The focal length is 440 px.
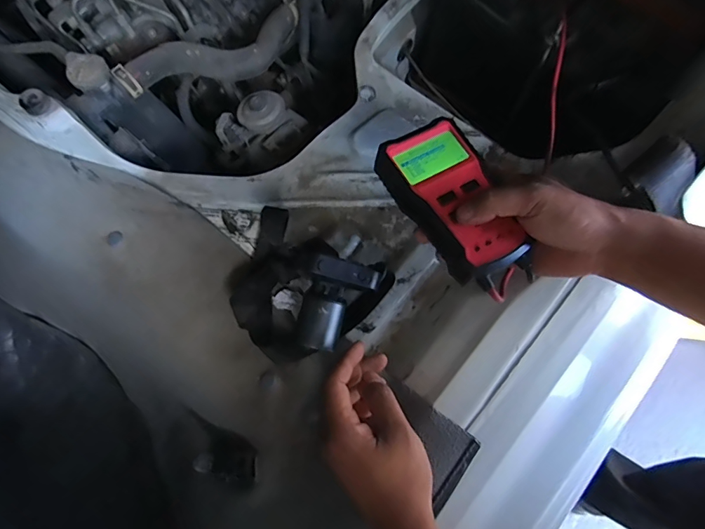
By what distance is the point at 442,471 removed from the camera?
0.38 m

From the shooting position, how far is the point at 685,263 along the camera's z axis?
323mm

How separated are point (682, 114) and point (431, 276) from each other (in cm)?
32.6

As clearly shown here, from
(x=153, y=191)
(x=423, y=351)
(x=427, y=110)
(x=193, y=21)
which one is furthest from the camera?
(x=193, y=21)

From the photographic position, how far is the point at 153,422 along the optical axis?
600 mm

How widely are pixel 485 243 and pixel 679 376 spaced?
3.895 feet

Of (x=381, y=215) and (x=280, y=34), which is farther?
(x=280, y=34)

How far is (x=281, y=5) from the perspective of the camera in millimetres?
604

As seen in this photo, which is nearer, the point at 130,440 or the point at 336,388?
the point at 336,388

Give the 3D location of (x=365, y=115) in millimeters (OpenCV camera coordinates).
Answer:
(15, -184, 538)

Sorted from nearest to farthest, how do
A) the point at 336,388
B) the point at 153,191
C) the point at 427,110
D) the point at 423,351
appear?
the point at 336,388 → the point at 423,351 → the point at 153,191 → the point at 427,110

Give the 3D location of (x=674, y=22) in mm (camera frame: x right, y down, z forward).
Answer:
(364, -274, 492)

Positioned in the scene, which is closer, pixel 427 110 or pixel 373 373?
pixel 373 373

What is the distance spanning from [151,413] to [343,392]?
0.38 m

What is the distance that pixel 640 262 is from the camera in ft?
1.10

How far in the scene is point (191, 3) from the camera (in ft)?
1.99

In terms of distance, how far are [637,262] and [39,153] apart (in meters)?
0.56

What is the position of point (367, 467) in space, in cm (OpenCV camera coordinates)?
(1.1, 15.0, 32.2)

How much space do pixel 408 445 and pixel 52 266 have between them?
427mm

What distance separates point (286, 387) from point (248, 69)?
403mm

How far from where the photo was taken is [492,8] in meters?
0.52

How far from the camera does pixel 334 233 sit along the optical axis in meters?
0.48

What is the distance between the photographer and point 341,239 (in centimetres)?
48.1
